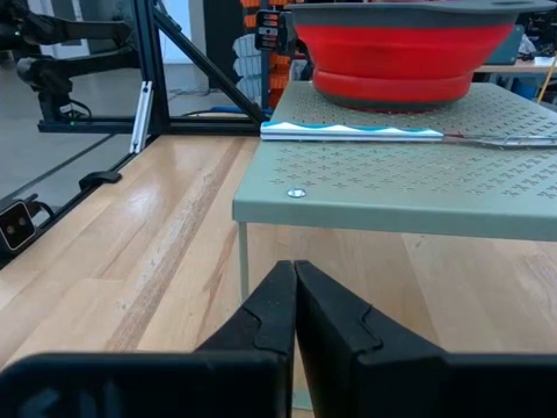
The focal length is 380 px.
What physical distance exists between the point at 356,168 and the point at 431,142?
7.2cm

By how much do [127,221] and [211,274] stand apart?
16.0 centimetres

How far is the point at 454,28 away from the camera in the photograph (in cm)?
25.0

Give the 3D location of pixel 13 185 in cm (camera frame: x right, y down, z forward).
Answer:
(-190.2, -17.1, 254.3)

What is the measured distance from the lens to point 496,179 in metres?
0.192

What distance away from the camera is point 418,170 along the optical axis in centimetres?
20.2

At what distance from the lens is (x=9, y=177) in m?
2.660

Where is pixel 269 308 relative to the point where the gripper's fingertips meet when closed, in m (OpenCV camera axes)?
(-0.005, 0.000, -0.036)

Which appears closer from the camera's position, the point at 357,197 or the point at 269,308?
the point at 269,308

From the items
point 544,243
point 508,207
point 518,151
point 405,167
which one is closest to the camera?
point 508,207

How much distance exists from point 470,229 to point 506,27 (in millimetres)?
179

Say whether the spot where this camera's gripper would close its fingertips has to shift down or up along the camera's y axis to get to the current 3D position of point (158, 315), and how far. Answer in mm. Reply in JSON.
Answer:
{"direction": "down", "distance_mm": 71}

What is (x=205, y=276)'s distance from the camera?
14.09 inches

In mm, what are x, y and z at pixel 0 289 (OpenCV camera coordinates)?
(-263, 76, 334)

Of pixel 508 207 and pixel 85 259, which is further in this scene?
pixel 85 259

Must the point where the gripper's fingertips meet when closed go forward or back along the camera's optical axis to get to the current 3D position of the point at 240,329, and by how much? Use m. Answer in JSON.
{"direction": "back", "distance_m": 0.045}

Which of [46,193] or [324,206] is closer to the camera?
[324,206]

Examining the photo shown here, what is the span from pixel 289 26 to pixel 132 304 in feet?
1.444

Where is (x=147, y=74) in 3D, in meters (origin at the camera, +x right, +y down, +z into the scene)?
(-0.253, -0.259, 0.708)

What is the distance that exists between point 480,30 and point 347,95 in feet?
0.333

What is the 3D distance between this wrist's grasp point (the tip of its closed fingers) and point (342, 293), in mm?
29

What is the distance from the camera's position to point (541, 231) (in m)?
0.161

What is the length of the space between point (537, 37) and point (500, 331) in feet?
9.398

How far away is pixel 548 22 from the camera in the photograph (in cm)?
246.5

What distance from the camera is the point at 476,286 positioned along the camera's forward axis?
35.8 centimetres

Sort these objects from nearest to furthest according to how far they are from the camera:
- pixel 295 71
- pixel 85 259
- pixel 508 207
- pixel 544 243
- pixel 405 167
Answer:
pixel 508 207, pixel 405 167, pixel 85 259, pixel 544 243, pixel 295 71

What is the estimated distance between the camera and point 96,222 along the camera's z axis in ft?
1.470
